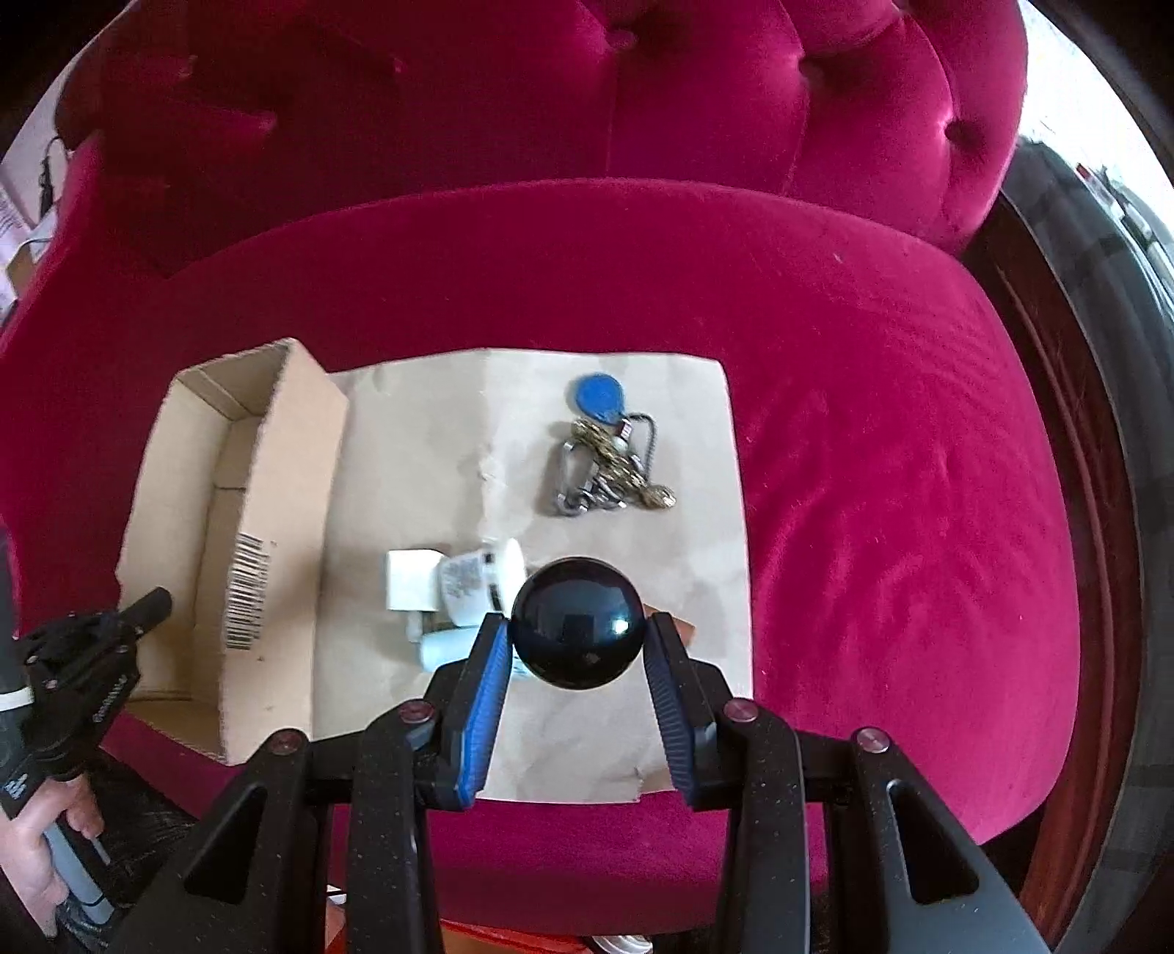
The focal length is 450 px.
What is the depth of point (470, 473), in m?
0.24
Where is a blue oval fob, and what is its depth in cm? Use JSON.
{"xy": [596, 392], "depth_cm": 24.9}
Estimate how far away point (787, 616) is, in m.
0.21
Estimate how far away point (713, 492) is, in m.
0.23
